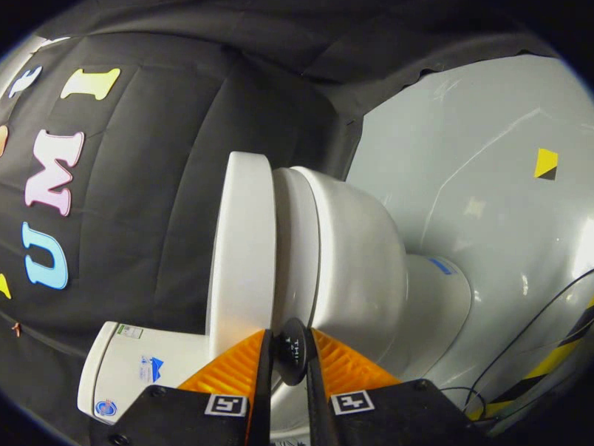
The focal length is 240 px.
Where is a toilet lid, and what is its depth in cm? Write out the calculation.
Position in the image: (245, 235)
Endpoints: (213, 254), (274, 259)
Span in pixels = sqrt((274 - 213)**2 + (259 - 254)**2) = 61 px
Actual span ~ 3.3 cm
Depth = focal length * actual span / span in pixels = 240 * 3.3 / 61 = 13.0 cm
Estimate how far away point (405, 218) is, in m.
0.38
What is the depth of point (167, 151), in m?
0.65
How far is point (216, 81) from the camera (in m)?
0.61
